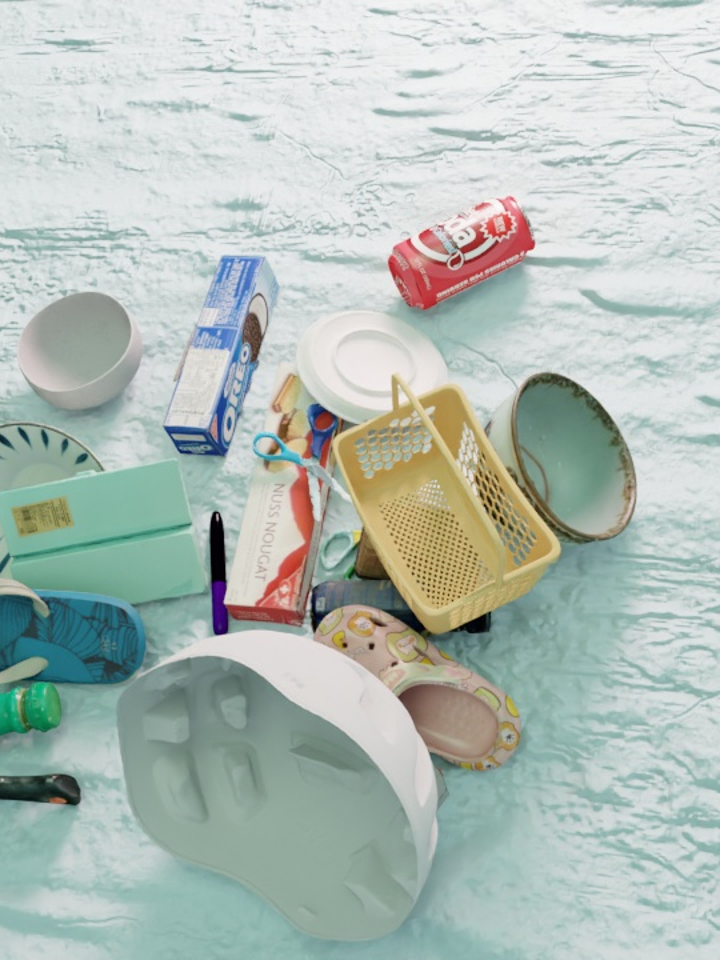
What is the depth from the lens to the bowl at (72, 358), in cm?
132.1
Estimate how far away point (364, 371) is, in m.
1.224
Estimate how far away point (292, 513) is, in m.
1.174
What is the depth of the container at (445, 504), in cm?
101.0
